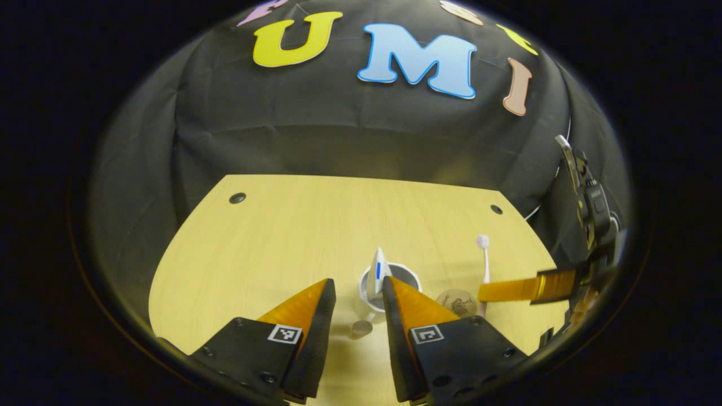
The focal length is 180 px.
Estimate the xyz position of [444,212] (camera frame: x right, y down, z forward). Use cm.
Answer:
(24.6, 2.7, 49.0)

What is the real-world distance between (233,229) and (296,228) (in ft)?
0.54

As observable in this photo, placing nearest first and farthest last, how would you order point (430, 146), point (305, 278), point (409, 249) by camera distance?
point (305, 278)
point (409, 249)
point (430, 146)

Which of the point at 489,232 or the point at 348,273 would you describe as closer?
the point at 348,273

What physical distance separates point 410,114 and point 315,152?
0.37 meters

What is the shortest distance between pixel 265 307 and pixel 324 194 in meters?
0.37

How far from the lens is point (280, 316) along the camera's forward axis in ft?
0.27

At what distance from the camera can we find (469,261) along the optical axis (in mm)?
336

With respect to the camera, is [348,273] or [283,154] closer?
[348,273]

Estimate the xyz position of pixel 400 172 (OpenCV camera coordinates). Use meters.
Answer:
(0.148, -0.136, 0.646)

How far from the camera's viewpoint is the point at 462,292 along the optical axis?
0.27m

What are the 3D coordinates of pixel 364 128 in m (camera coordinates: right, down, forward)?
(0.012, -0.289, 0.550)

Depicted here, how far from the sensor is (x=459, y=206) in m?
0.53

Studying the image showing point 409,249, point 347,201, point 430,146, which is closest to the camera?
point 409,249

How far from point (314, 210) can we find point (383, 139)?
357 millimetres

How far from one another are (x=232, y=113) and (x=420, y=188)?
0.80 metres

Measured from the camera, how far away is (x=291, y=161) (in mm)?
620

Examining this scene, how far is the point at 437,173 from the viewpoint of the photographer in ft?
2.10

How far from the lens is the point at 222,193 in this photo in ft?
1.48

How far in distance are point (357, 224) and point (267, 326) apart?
0.35m

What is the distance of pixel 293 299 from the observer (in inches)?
4.07

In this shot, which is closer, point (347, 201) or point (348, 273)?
point (348, 273)

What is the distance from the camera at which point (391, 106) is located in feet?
1.64
